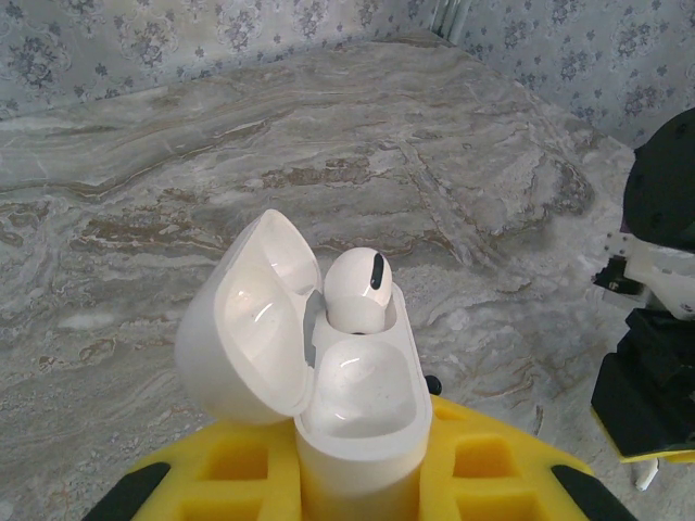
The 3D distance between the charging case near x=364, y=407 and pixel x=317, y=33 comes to 65.2 cm.
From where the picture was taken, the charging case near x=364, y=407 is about 6.3 cm away.
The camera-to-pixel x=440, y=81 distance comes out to 61.4 cm.
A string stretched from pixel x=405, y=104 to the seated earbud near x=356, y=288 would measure 52.9 cm.
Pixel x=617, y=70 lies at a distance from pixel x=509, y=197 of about 32.1 cm.
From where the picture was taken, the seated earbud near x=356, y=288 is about 7.5 cm away.
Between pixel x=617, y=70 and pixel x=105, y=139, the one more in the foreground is pixel x=105, y=139.
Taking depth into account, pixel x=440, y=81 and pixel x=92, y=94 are 44.8 cm apart.
